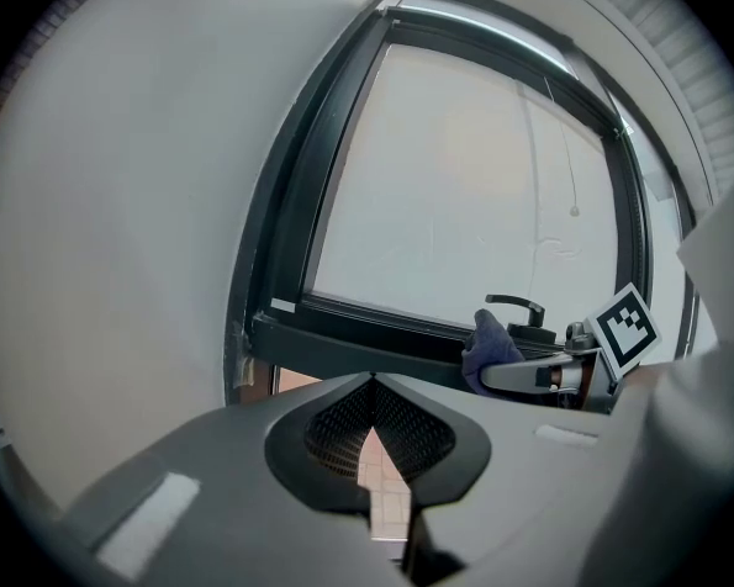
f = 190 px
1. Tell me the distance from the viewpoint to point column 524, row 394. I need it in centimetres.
approx. 14.4 cm
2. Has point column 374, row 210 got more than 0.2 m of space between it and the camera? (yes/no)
yes
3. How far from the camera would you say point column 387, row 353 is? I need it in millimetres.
approx. 229 mm
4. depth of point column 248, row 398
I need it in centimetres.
approx. 25.4 cm
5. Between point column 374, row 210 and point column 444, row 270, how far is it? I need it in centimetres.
approx. 15.8 cm
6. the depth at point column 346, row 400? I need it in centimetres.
approx. 8.2 cm
